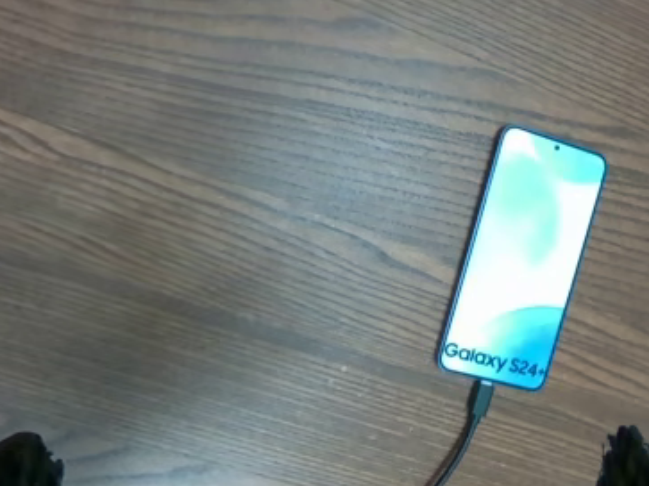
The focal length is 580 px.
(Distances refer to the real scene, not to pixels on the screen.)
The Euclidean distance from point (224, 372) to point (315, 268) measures 8.2 cm.
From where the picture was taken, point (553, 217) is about 36.2 cm away.
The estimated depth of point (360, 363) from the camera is 35.6 cm.
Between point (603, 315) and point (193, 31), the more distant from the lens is point (603, 315).
